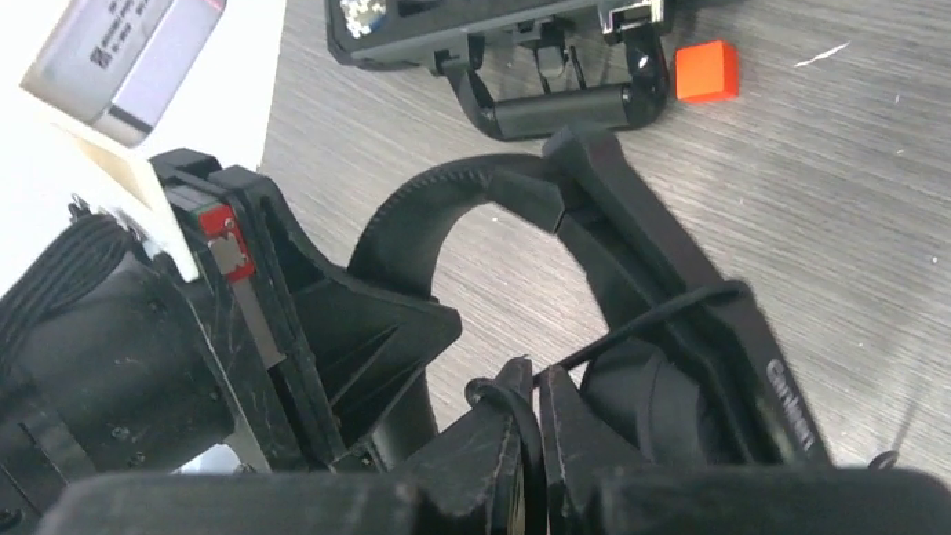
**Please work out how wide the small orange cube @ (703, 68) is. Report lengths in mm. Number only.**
33

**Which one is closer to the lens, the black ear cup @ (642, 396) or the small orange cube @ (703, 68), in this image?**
black ear cup

